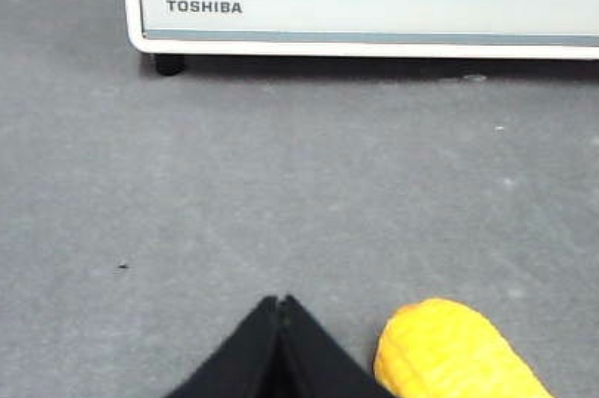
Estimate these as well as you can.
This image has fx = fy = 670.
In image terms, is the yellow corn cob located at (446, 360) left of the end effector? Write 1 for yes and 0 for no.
0
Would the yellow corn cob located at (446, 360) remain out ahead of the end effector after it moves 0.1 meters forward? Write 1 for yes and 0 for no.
0
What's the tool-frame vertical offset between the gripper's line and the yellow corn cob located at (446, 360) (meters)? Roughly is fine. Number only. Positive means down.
0.05
